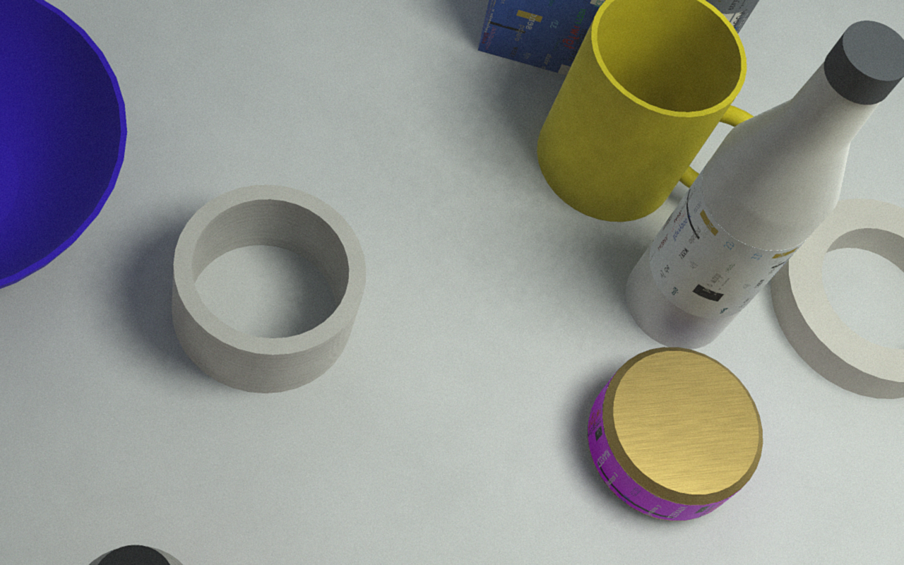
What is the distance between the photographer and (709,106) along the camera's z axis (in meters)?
0.722

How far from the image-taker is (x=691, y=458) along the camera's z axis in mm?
653

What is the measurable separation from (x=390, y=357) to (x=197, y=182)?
0.142 meters

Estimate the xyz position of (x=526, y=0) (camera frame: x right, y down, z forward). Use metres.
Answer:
(0.042, -0.158, 0.740)

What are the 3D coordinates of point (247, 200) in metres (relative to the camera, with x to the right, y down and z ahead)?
(-0.101, -0.040, 0.653)

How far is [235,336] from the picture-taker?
24.38 inches

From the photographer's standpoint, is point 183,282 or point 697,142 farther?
point 697,142

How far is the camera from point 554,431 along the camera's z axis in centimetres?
68.4

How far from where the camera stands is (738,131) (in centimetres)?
61.0

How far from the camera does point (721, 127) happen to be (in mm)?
798

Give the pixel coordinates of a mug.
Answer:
(627, 135)

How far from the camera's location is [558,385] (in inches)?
27.41

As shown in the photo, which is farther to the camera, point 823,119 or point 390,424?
point 390,424

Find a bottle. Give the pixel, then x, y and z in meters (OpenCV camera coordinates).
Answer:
(761,195), at (0.140, -0.039, 0.594)

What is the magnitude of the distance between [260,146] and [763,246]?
27.9 centimetres

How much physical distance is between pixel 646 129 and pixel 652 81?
0.098m

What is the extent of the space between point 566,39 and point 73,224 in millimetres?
299

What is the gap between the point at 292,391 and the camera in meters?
0.664

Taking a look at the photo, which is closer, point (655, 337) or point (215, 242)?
point (215, 242)
